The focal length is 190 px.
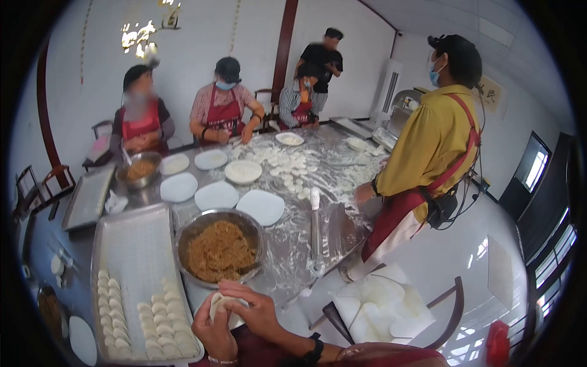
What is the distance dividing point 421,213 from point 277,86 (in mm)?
2344

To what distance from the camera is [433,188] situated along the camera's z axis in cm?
50.1

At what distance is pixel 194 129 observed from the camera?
1.087 meters

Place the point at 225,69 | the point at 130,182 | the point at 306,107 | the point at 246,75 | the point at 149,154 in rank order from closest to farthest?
1. the point at 130,182
2. the point at 149,154
3. the point at 225,69
4. the point at 306,107
5. the point at 246,75

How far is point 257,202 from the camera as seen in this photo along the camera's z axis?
0.753m

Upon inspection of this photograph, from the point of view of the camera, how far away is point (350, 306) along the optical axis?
0.566 meters

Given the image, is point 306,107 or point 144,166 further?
point 306,107

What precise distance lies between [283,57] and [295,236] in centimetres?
241.4

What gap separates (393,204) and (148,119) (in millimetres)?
1411

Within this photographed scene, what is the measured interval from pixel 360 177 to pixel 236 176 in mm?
676

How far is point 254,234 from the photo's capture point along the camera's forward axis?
60.3 centimetres

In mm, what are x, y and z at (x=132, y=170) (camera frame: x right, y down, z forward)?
(-786, -57, 661)

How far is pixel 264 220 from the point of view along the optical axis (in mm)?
688

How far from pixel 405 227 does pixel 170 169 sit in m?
1.094

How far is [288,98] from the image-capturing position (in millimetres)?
1550

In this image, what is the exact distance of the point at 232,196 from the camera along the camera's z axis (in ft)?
2.457

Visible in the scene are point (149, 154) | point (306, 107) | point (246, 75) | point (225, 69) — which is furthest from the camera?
point (246, 75)

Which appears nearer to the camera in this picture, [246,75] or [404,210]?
[404,210]

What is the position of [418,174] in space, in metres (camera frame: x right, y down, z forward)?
(0.383, -0.023, 0.493)

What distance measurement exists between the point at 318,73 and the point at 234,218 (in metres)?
1.440

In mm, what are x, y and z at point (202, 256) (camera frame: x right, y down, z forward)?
(-255, 204, 444)

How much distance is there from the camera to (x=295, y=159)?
108.1cm

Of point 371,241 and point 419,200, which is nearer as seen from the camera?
point 419,200
